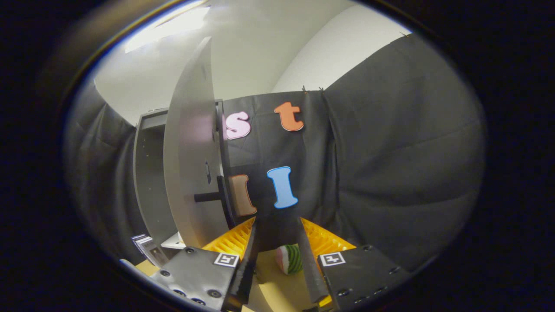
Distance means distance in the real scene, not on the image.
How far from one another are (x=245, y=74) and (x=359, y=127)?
1805mm

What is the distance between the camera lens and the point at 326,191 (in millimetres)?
870

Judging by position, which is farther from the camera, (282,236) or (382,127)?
(282,236)

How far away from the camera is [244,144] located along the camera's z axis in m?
0.934

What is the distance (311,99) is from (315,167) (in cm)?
60.1

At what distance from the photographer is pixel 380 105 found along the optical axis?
0.535 m

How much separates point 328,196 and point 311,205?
132 mm

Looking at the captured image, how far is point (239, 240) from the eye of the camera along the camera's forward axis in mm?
100

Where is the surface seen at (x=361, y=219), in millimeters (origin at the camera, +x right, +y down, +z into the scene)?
(469, 392, 670)

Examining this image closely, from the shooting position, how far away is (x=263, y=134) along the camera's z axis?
93.9 cm

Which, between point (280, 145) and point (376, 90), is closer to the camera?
point (376, 90)

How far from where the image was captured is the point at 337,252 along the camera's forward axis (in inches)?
2.70

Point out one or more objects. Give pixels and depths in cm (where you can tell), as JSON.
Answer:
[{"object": "small watermelon-slice toy", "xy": [289, 258], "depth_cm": 52.1}, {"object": "grey shoe cabinet", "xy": [150, 173]}, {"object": "dark bar handle", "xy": [207, 197]}, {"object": "striped card", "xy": [145, 244]}]

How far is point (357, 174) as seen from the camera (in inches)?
28.26

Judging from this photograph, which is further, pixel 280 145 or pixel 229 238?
pixel 280 145

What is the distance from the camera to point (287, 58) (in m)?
1.406

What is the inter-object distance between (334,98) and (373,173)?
2.063ft

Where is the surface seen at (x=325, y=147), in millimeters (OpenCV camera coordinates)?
(291, -108, 892)
